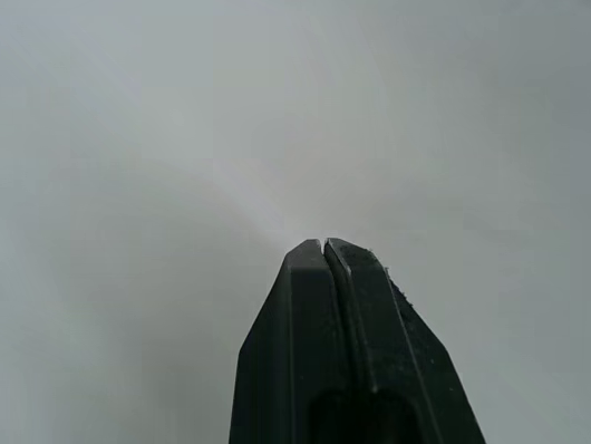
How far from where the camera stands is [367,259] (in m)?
0.08

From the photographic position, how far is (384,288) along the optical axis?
0.07 metres

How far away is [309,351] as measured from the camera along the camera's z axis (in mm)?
61

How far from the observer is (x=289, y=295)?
0.226 ft

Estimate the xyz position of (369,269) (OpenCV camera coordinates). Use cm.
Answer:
(1.2, 0.8, 7.4)

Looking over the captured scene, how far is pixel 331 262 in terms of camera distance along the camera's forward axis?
0.260 feet

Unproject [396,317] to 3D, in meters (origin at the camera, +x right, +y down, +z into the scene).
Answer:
(0.015, 0.014, 0.066)

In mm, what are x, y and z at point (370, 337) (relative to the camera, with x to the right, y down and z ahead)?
(10, 16, 62)

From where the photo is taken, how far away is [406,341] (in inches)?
2.49

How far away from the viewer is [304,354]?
0.06 m

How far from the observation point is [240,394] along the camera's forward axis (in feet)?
0.20

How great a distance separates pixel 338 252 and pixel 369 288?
0.01m

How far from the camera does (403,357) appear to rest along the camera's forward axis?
6.1cm
